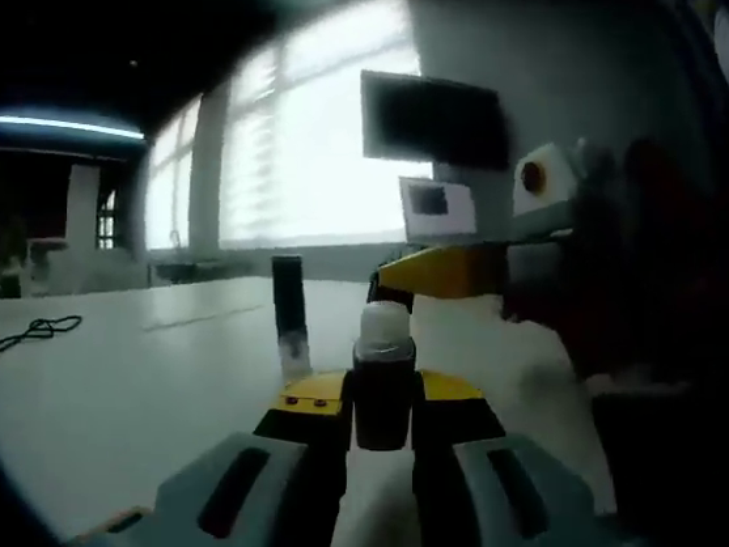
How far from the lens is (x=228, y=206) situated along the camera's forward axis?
6.491 feet

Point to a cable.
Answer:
(20, 334)

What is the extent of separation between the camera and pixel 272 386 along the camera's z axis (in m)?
0.239

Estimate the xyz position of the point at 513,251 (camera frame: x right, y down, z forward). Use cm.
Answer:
(7.7, -1.0, 12.8)

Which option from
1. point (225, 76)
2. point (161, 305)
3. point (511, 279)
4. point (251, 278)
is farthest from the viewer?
point (225, 76)

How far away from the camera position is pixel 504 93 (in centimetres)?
94.9

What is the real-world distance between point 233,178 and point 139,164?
9.517 ft

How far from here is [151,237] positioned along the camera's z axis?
288.8 cm

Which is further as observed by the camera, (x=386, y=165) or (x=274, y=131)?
(x=274, y=131)

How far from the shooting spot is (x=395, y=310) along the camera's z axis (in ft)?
0.373

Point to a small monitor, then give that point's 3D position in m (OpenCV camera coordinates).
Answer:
(439,207), at (0.286, -0.251, 1.015)

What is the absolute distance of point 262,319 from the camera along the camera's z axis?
19.24 inches

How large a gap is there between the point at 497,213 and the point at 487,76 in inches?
26.96

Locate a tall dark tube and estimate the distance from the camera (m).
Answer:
[287,308], 0.259 m

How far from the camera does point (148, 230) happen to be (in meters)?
2.931

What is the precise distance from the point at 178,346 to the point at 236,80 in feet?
8.501

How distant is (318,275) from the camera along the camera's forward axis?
62.99 inches

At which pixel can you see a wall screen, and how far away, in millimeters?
(432, 119), 895 millimeters

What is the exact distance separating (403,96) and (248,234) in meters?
1.471

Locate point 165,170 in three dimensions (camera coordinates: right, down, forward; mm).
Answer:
(-2465, -1202, 2594)

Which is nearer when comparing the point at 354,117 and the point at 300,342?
the point at 300,342

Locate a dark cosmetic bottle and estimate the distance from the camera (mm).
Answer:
(382, 395), 106 mm
